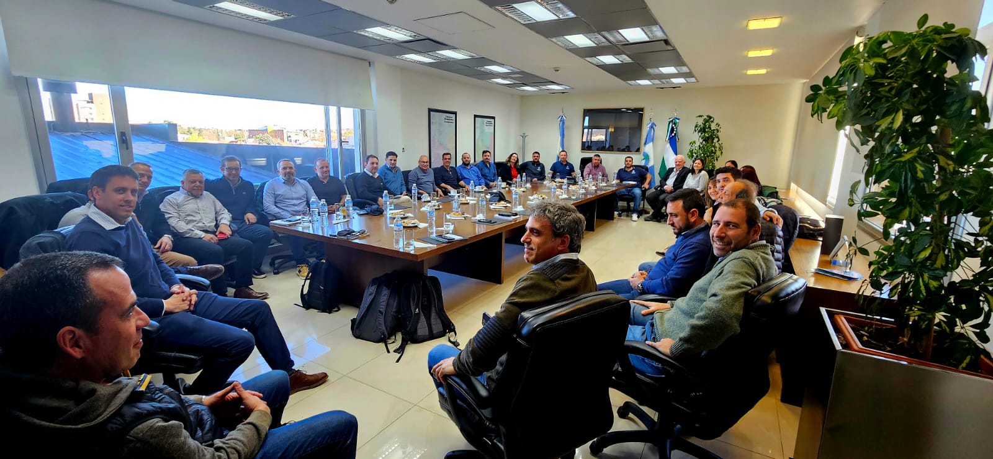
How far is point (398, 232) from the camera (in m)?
3.115
